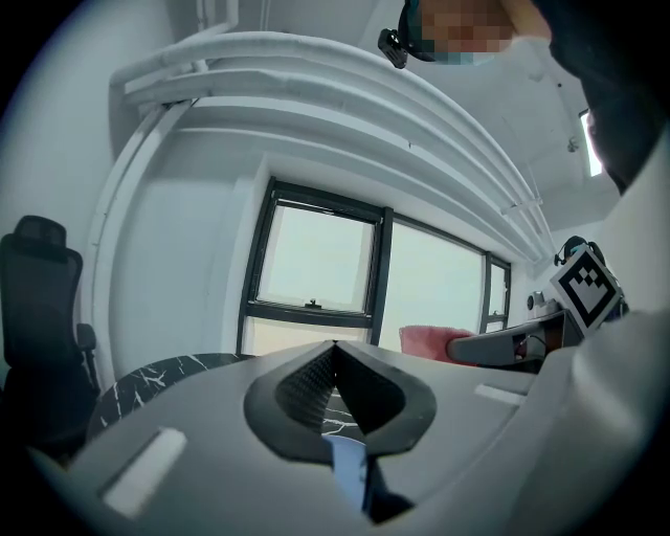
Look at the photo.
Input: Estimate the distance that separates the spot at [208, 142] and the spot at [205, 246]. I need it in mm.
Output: 659 millimetres.
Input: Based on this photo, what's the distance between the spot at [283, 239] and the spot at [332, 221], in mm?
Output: 380 millimetres.
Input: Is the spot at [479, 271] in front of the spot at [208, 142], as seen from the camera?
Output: No.
